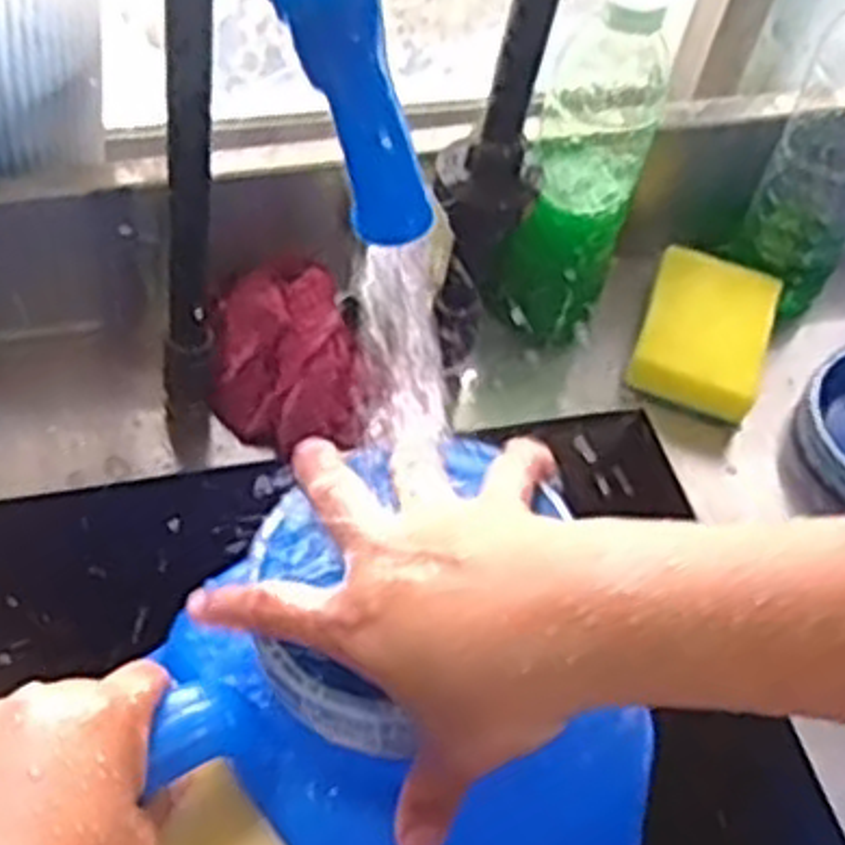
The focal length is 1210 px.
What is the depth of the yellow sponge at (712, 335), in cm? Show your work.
Edges: (728, 260), (682, 409)
Real span ≈ 9.1 cm
Span in pixels = √((728 - 682)² + (409 - 260)²) = 156 px
Depth = focal length · real span / span in pixels = 1210 · 9.1 / 156 = 70.6 cm
